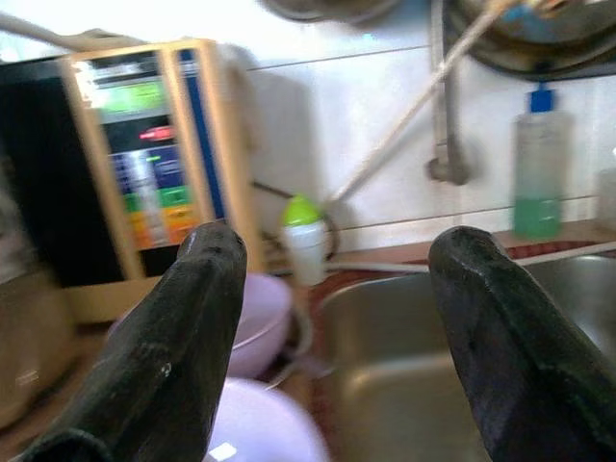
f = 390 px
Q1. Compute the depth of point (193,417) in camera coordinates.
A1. approximately 0.066 meters

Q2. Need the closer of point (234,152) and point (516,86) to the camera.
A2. point (234,152)

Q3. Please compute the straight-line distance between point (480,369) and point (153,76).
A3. approximately 0.376 meters

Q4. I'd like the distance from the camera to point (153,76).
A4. approximately 0.358 meters

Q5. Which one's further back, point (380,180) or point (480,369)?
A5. point (380,180)

